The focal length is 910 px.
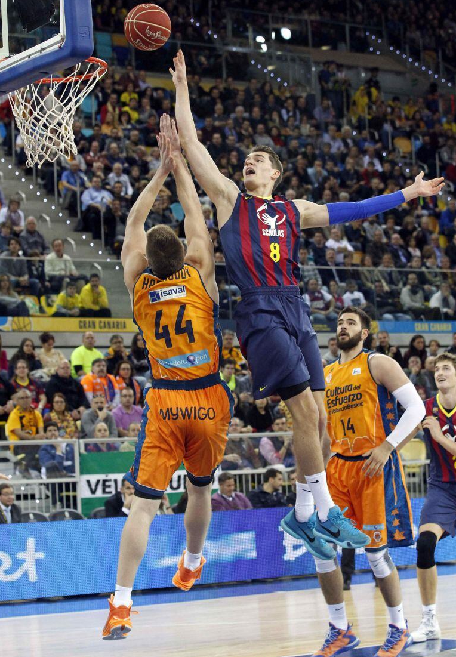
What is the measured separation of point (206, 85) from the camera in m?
23.1

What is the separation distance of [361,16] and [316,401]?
80.3 ft

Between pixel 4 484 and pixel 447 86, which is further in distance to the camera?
pixel 447 86

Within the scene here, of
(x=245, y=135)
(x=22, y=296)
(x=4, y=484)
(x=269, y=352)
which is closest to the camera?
(x=269, y=352)

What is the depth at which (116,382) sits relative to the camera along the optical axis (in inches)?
532

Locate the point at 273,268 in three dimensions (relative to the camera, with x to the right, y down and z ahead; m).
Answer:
(0.33, -0.43, 6.57)

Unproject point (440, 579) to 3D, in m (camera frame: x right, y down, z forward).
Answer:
(2.82, 3.34, 12.05)

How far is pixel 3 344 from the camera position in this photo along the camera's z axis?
14127 millimetres

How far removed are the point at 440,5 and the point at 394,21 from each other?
2.07 meters

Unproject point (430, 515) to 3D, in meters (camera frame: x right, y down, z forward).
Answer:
(1.91, 1.77, 8.55)

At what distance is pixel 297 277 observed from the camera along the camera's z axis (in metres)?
6.84

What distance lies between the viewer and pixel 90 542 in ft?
36.9

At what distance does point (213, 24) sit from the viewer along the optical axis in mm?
24748

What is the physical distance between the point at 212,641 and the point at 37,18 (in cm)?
551

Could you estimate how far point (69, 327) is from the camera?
14705mm

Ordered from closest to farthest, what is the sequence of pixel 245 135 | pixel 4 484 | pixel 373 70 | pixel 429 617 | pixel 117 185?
pixel 429 617
pixel 4 484
pixel 117 185
pixel 245 135
pixel 373 70

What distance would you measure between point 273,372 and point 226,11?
20.8 m

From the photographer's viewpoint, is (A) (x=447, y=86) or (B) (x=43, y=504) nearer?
(B) (x=43, y=504)

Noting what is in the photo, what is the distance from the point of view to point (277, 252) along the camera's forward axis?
6605 millimetres

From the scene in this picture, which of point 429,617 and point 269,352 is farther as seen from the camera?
point 429,617

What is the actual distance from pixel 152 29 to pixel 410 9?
2418 cm

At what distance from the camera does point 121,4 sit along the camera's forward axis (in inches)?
925

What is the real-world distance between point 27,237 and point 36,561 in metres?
6.25
